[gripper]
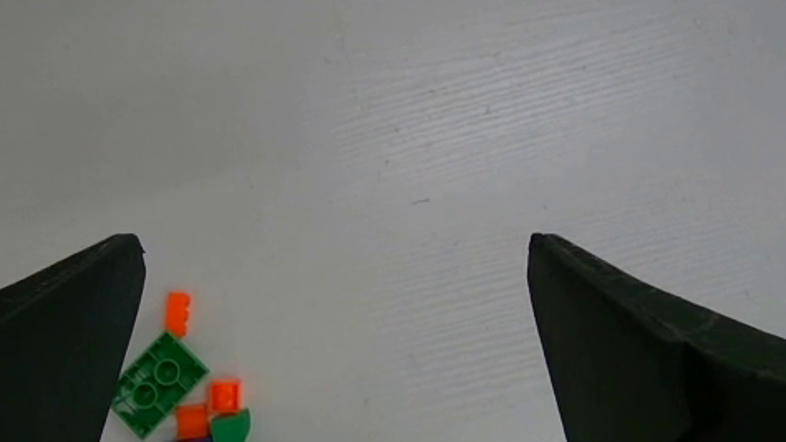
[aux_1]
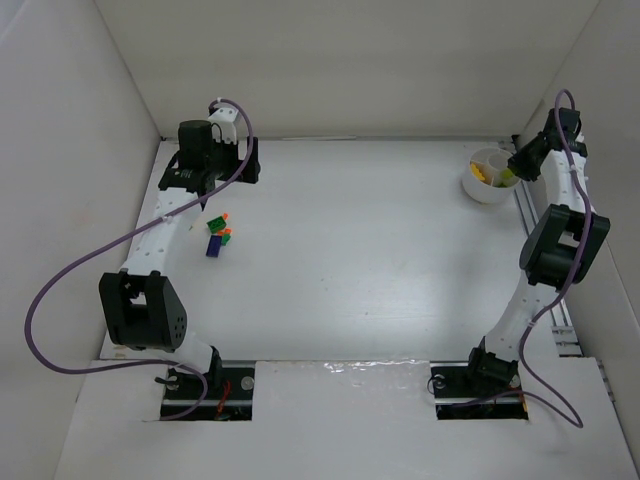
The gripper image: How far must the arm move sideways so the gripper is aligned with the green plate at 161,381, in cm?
left by 9.4
